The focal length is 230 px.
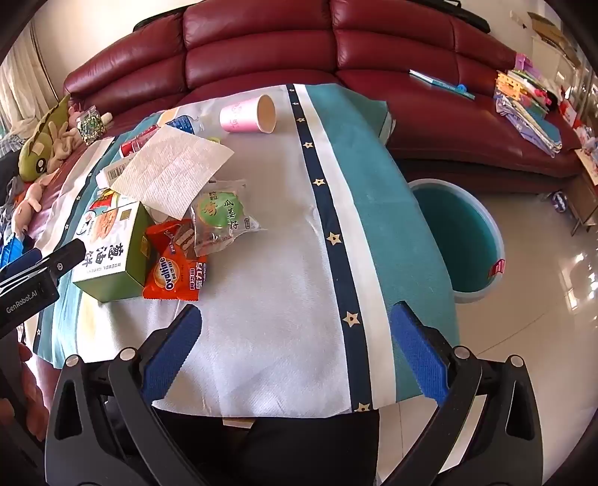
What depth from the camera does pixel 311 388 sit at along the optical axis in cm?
17.4

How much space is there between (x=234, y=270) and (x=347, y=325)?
12.8cm

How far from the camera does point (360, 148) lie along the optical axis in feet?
1.10

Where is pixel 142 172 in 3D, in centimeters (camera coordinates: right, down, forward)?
(-20.8, -9.3, 25.1)

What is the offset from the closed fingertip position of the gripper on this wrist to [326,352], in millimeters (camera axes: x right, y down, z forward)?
(27, 64, 59)

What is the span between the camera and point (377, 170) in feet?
1.00

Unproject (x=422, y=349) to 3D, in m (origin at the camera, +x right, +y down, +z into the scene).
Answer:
(0.049, 0.042, 0.071)

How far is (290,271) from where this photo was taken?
0.764 feet

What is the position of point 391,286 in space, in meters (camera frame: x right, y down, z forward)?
(0.097, 0.047, 0.216)

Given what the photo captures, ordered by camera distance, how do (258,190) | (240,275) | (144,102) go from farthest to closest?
1. (144,102)
2. (258,190)
3. (240,275)

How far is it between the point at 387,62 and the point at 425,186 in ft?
2.85

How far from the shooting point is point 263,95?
327 mm

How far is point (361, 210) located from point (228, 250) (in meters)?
0.16

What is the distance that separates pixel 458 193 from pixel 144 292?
522 mm

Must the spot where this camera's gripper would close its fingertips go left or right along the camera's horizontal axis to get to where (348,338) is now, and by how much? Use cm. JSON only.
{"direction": "right", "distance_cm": 4.7}

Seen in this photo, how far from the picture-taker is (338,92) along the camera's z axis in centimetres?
46.2

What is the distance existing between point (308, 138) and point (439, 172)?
22.57 inches

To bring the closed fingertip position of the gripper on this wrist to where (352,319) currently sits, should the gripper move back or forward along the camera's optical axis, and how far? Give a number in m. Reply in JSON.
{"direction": "forward", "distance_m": 0.073}

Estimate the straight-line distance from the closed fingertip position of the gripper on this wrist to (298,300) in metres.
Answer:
0.09

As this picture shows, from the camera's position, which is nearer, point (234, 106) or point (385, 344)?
point (385, 344)

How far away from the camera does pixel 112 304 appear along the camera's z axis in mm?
214

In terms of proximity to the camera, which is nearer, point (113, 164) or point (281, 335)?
point (281, 335)

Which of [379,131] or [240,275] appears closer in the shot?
[240,275]

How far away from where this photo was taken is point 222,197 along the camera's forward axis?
246 mm

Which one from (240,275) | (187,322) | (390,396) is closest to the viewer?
(187,322)

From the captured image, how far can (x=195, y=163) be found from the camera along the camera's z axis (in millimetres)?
269

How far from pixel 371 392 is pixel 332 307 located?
93 millimetres
